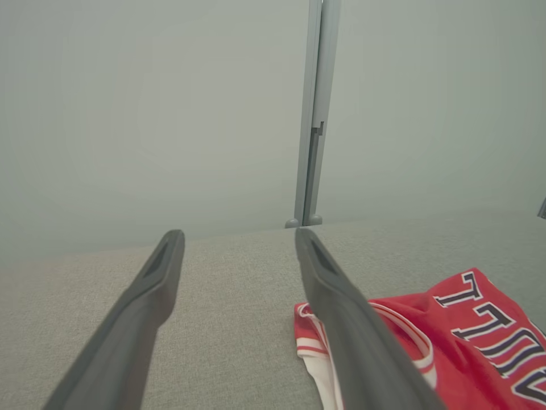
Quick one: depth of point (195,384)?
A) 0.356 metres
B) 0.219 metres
B
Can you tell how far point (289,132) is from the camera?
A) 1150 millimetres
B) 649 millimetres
B
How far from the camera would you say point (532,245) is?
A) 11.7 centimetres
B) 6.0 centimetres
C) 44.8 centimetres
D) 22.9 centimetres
C
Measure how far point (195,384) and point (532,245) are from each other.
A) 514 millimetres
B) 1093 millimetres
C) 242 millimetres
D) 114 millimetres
A
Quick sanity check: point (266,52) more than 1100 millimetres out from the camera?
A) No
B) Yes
A
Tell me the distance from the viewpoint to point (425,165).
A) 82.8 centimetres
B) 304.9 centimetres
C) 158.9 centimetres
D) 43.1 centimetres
A
